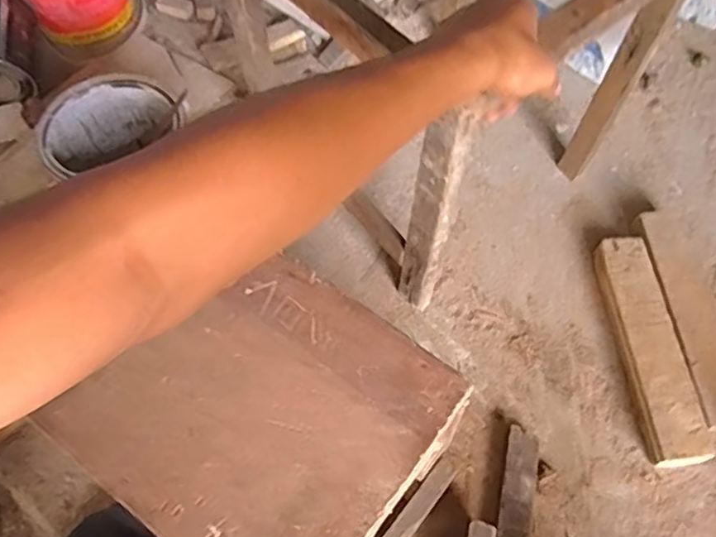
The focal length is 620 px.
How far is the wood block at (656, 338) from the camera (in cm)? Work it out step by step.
Edges: (606, 238), (686, 467)
Real size ≈ 27.5 cm
Size in the image = √((686 − 606)² + (467 − 238)²) = 243 px
Distance from the camera = focal length × real size ÷ size in the image = 620 × 27.5 ÷ 243 = 70.2 cm
